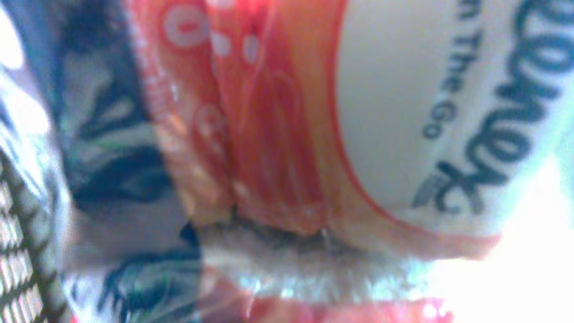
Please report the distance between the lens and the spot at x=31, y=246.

30.2 centimetres

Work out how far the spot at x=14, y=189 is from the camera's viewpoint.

30.4 centimetres

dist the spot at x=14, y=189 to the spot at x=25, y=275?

9.0 centimetres

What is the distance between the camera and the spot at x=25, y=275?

28.3 centimetres

